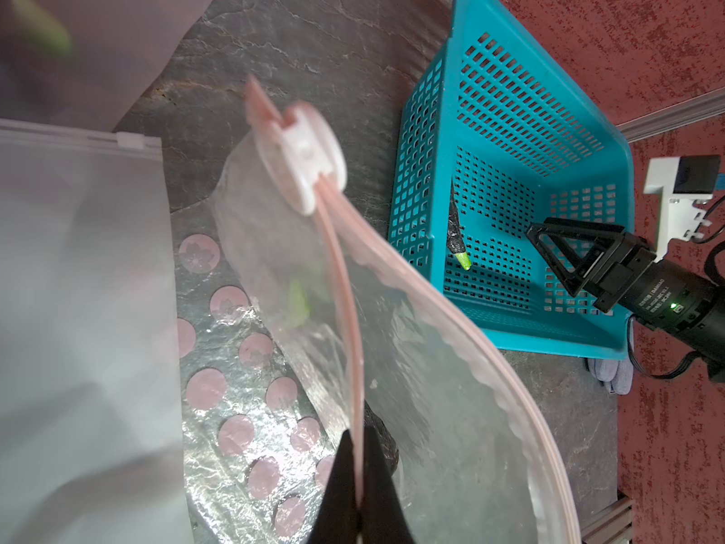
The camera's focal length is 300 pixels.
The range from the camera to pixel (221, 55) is 23.3cm.
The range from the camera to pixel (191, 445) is 21.1cm.
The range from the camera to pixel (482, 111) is 34.4cm.
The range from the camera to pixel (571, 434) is 50.5cm.
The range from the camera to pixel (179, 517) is 19.8cm.
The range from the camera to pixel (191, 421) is 21.1cm.
